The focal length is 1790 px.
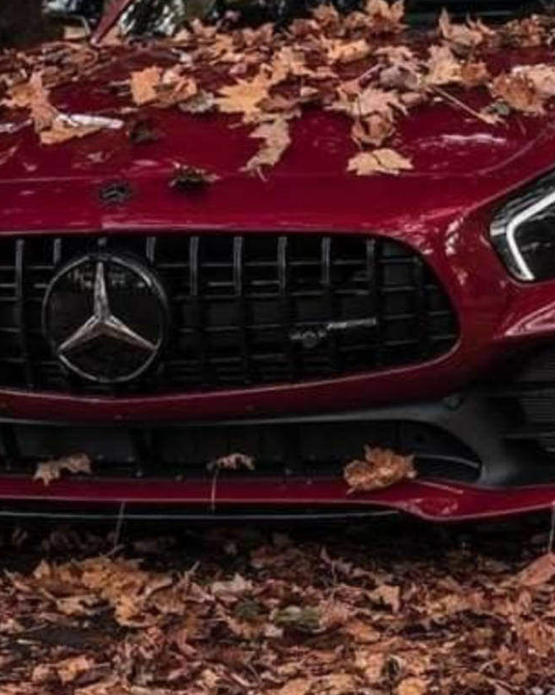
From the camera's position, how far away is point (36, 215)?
380 centimetres

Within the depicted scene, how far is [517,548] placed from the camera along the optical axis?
4029 mm

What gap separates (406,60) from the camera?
173 inches

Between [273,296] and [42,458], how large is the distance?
2.19ft

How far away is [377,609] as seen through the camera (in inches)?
148

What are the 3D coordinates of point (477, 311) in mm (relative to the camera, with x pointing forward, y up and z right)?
(3607, 73, 404)

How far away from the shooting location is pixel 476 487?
3.72 meters

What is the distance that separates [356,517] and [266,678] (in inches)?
18.2

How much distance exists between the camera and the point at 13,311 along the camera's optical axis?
3.83 m

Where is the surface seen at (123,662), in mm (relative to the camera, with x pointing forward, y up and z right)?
(3536, -617, -303)

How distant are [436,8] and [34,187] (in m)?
1.91

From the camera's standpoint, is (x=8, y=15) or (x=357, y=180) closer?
(x=357, y=180)

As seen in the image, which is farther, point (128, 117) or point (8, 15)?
point (8, 15)

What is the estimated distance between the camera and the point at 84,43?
210 inches

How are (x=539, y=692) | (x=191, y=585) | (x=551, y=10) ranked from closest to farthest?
(x=539, y=692)
(x=191, y=585)
(x=551, y=10)

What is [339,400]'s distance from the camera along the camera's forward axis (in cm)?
370

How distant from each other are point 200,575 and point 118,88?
125cm

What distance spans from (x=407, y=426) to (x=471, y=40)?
1.32 m

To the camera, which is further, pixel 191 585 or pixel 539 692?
pixel 191 585

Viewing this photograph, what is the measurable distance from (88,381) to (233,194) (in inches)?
19.7

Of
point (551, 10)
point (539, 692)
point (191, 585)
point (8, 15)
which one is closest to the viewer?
point (539, 692)

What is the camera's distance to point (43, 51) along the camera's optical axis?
521 cm

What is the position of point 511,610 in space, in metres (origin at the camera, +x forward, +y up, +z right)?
(3.67, -0.54, 0.48)
